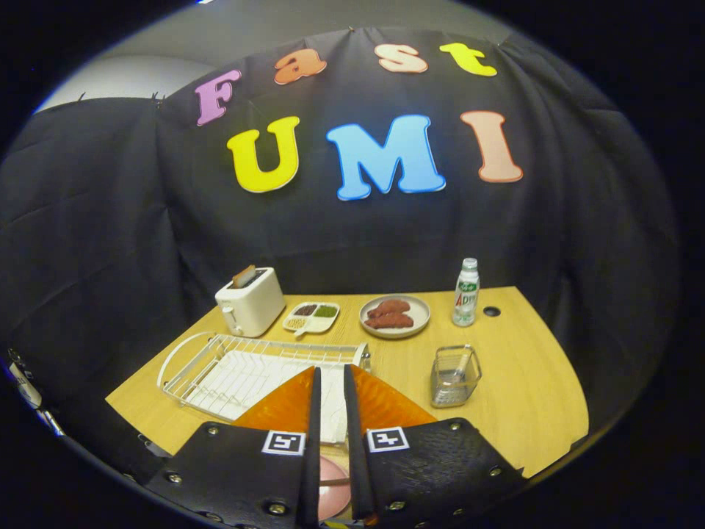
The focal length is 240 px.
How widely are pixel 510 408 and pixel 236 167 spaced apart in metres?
1.112

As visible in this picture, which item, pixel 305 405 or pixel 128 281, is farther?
pixel 128 281

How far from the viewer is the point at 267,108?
66.3 cm

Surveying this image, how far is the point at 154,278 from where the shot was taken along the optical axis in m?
0.805

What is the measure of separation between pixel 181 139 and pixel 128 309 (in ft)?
2.951

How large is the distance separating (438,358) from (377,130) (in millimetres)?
733

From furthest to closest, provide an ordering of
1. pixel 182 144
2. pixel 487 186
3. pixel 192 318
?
pixel 192 318, pixel 182 144, pixel 487 186

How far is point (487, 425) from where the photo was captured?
25.2 cm

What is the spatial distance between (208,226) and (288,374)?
77.2cm

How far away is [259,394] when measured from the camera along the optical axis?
0.396m

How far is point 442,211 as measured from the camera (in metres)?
0.713

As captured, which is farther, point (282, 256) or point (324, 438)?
point (282, 256)

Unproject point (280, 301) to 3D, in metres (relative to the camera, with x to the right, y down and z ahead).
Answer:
(-0.237, 0.139, 0.757)

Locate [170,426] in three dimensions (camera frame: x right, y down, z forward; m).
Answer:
(-0.360, 0.377, 0.264)

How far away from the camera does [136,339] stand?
26.12 inches

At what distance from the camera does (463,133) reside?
1.973ft

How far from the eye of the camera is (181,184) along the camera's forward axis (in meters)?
0.822
